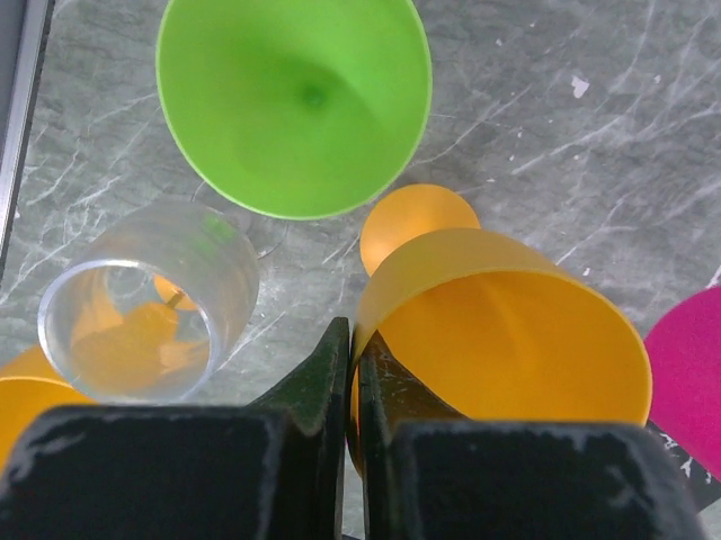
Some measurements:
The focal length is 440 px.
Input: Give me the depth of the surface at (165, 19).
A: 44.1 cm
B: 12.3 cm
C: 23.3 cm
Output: B: 12.3 cm
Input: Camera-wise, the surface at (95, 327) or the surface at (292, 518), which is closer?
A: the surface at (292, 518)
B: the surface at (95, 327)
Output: A: the surface at (292, 518)
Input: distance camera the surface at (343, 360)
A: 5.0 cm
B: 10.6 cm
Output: B: 10.6 cm
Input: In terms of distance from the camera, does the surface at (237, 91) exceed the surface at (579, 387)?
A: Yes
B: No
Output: A: Yes
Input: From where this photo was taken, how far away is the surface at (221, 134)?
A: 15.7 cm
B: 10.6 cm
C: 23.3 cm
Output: A: 15.7 cm
